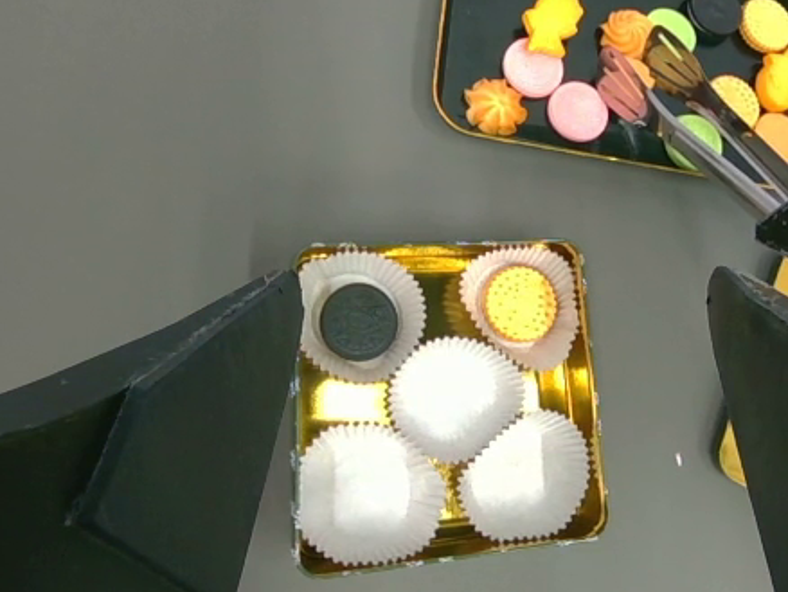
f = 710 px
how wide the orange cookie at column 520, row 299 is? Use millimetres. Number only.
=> 47
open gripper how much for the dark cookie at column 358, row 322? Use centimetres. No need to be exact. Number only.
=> 4
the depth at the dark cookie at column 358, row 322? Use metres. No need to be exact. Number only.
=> 0.41
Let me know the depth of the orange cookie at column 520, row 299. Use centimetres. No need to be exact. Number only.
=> 44
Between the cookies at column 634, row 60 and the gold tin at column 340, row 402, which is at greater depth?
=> cookies
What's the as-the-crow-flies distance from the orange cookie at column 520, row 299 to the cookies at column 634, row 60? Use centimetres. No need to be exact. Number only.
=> 20
